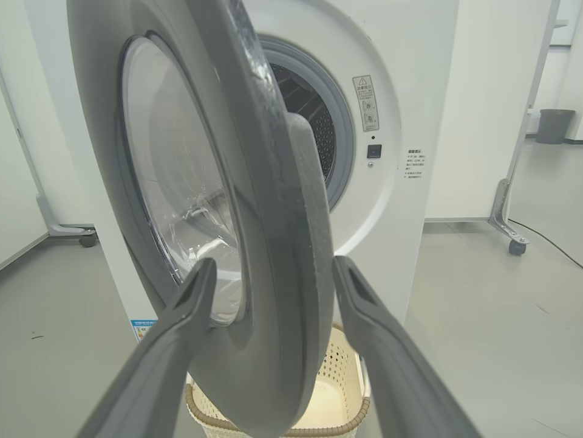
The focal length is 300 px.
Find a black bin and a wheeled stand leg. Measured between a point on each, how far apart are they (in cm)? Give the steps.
Black bin: pixel (556, 117), depth ≈ 247.0 cm
Wheeled stand leg: pixel (497, 221), depth ≈ 115.2 cm
Offset across the image ≈ 188.2 cm
Depth offset = 247.0 - 115.2 = 131.8 cm
Straight-line distance = √(offset across the image² + depth offset²) = √(188.2² + 131.8²) = 229.8 cm
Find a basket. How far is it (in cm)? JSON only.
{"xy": [340, 402], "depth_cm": 57.9}
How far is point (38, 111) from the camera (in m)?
1.025
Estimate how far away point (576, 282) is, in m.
0.894
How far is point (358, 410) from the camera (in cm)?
43.5
